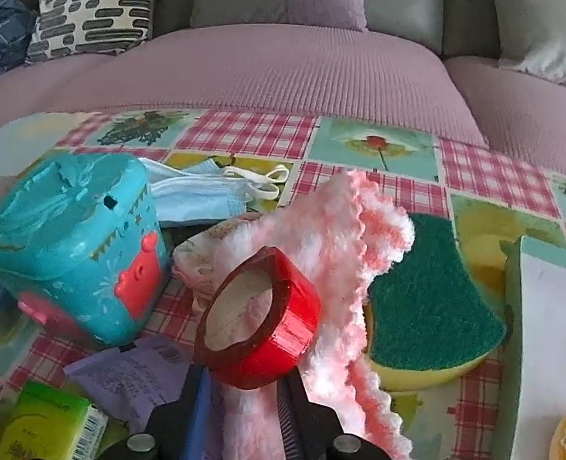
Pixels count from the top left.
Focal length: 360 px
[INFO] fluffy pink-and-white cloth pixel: (350,266)
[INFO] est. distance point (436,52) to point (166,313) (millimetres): 896
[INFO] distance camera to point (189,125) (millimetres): 356
